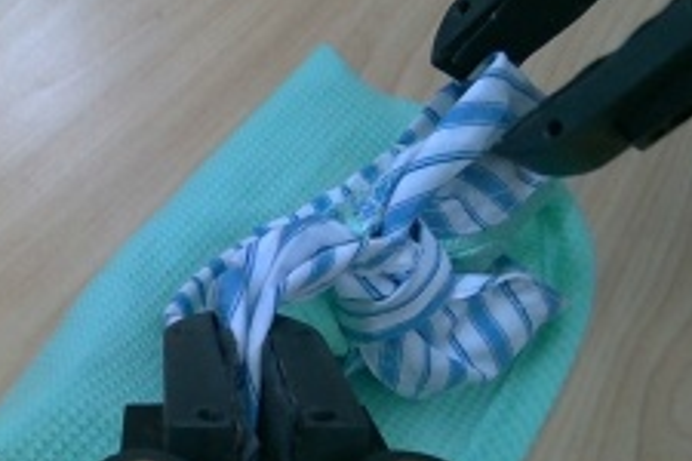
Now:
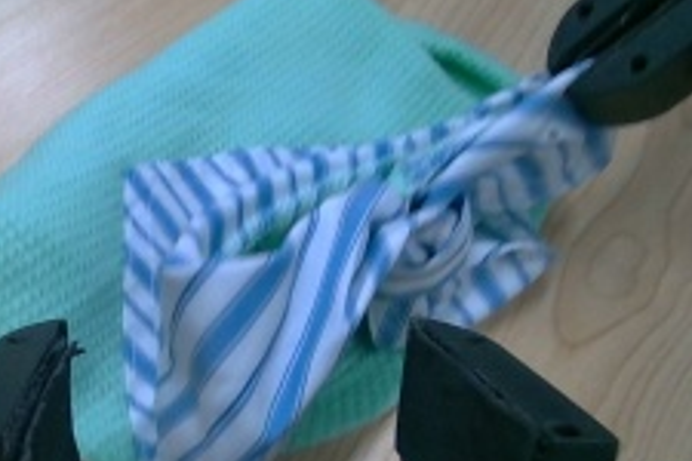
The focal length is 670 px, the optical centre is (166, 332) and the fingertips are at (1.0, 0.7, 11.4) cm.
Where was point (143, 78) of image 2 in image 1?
[168, 223]
